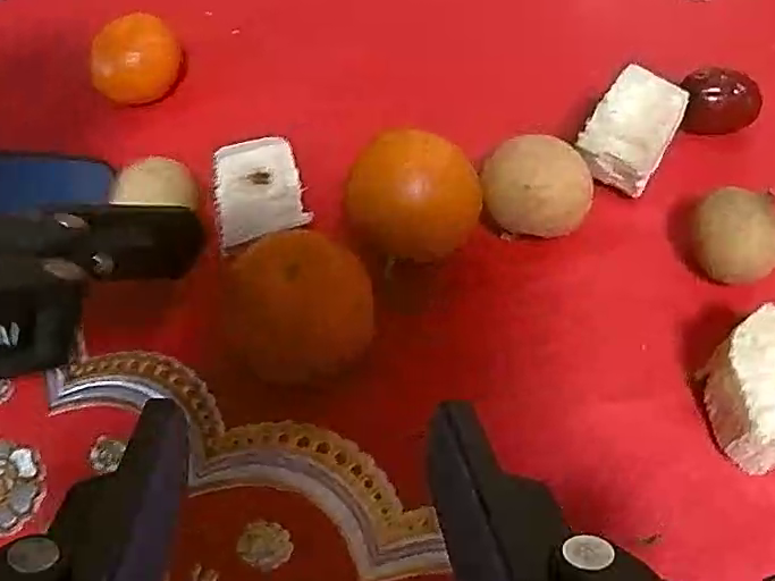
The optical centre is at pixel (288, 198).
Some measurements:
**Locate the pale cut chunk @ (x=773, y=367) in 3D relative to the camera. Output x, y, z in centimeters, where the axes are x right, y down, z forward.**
(9.9, 2.6, 11.9)

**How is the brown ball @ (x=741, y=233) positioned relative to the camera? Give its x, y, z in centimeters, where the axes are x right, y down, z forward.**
(10.4, -0.2, 13.9)

